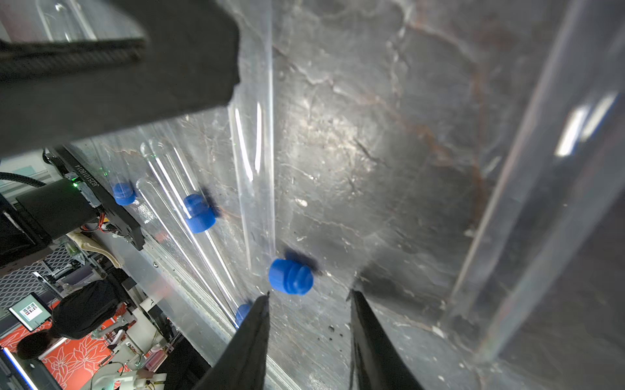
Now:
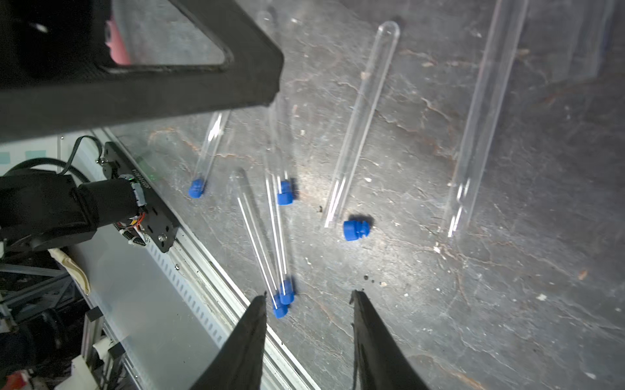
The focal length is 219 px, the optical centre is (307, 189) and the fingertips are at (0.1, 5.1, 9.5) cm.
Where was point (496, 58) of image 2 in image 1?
out of view
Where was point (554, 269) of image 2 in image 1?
out of view
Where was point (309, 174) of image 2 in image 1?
[220, 184]
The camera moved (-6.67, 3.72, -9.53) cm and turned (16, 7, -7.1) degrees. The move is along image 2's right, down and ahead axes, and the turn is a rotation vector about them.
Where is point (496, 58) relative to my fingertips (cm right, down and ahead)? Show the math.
Same point in image 1: out of view, so can't triangulate
Estimated depth: about 13.3 cm
Right of the camera: about 11.5 cm
Down from the camera: about -7.4 cm
Offset = (right, down, depth) - fingertips = (11.5, -7.4, 13.3) - (0.1, 5.1, 9.5) = (11.4, -12.5, 3.8) cm
If I closed now, would that point be between the fingertips? no
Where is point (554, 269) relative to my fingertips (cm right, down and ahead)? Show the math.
Same point in image 1: out of view, so can't triangulate
Estimated depth: about 13.9 cm
Right of the camera: about 15.7 cm
Down from the camera: about 4.8 cm
Offset = (right, down, depth) - fingertips = (15.7, 4.8, 13.9) - (0.1, 5.1, 9.5) = (15.6, -0.3, 4.4) cm
If I closed now, would that point be between the fingertips? no
